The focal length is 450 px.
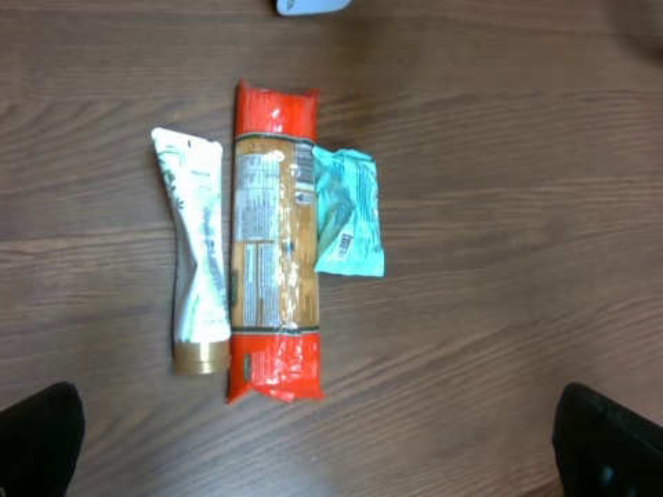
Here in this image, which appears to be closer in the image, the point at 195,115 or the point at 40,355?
the point at 40,355

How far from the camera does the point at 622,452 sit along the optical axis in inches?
2.92

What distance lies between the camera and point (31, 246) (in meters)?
0.37

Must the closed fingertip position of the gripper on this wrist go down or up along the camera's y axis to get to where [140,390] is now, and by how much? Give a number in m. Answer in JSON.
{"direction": "down", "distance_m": 0.091}

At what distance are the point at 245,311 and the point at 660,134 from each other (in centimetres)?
64.4

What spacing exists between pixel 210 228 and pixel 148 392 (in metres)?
0.16

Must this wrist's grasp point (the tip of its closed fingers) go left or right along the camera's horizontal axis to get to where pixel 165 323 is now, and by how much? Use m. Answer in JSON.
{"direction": "left", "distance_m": 0.146}

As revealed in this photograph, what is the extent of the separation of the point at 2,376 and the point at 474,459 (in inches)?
18.28

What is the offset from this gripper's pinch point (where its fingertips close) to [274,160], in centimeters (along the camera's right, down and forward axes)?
(-4.8, -11.5, 32.0)

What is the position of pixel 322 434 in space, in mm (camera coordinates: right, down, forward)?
(-9, 182, 438)

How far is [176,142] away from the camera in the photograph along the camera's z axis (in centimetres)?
38.6

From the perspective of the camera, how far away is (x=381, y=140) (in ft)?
1.65

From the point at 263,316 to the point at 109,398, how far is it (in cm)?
15.0

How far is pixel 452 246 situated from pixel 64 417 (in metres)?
0.47

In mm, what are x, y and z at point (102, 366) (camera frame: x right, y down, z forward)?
(-199, 103, 380)

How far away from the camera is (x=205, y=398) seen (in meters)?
0.41

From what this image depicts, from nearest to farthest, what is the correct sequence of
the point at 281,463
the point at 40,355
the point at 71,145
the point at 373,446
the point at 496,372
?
the point at 40,355 → the point at 71,145 → the point at 281,463 → the point at 373,446 → the point at 496,372

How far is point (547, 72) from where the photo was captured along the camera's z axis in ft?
1.97

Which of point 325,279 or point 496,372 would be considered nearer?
point 325,279

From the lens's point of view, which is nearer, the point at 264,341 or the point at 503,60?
the point at 264,341

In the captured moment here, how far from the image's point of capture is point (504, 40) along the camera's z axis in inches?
22.92

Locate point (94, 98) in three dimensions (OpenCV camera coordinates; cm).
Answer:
(-22.0, -13.9, 40.5)

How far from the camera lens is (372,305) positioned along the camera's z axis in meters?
0.47

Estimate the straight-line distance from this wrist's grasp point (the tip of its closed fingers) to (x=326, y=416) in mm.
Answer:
371

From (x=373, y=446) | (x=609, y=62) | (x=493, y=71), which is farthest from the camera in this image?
(x=609, y=62)

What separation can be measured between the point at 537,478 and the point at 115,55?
633 mm

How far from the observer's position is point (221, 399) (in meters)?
0.41
